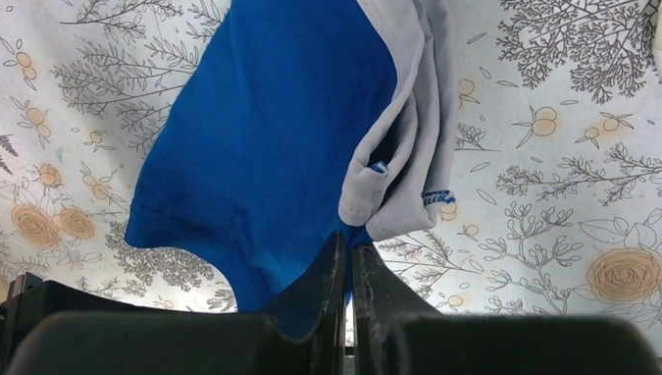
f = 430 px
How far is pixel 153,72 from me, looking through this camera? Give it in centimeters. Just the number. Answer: 24.5
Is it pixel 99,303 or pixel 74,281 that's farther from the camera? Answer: pixel 74,281
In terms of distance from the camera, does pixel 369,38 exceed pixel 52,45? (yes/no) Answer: no
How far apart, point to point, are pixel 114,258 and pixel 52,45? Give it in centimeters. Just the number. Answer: 15.6
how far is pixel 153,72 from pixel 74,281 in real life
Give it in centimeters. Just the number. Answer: 20.9
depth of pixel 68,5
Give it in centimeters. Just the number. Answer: 23.8
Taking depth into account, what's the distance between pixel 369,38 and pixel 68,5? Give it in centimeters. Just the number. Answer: 17.2
